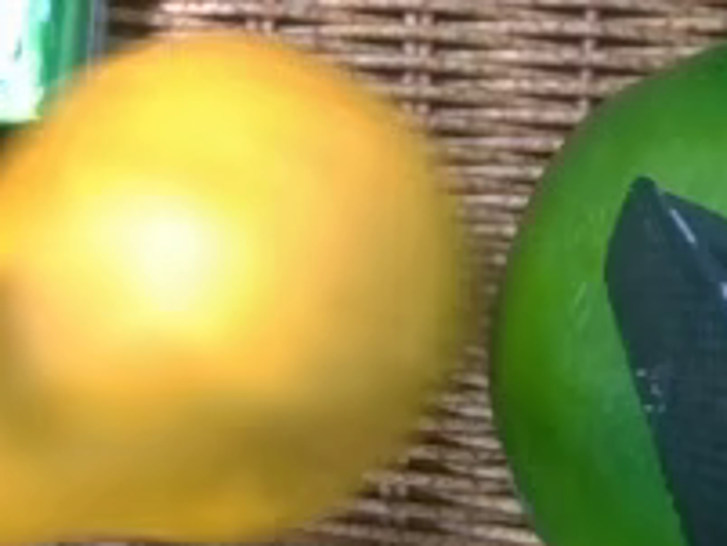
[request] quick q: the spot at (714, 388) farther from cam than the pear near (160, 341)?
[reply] No
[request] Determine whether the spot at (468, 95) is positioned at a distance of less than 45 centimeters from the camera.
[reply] Yes
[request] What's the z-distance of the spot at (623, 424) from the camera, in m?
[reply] 0.154 meters
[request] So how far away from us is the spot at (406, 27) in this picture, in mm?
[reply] 211 millimeters
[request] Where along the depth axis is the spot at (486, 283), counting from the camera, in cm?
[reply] 20.7 centimeters
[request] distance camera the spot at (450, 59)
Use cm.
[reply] 21.1 centimeters
